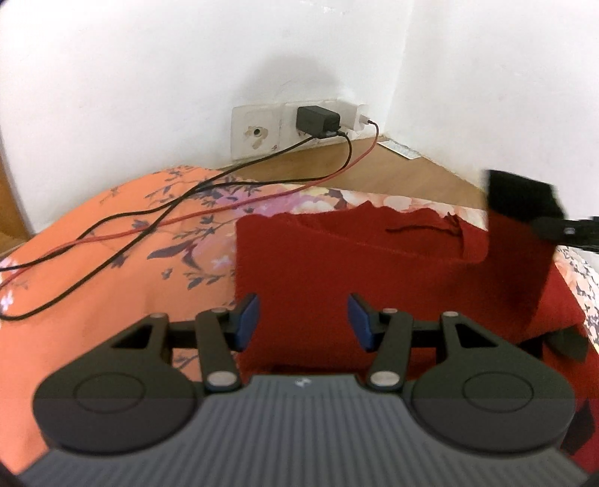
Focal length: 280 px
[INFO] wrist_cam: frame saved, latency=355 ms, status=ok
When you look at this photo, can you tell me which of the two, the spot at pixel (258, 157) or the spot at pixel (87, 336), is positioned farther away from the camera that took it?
spot at pixel (258, 157)
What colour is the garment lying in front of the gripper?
The garment is dark red.
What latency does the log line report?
355 ms
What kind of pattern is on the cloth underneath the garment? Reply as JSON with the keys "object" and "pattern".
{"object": "cloth", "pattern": "flowers and leaves"}
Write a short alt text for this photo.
A robot gripper faces a red garment laid out on an orange floral cloth, with cables running to sockets on a white wall.
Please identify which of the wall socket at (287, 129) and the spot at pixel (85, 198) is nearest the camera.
spot at pixel (85, 198)
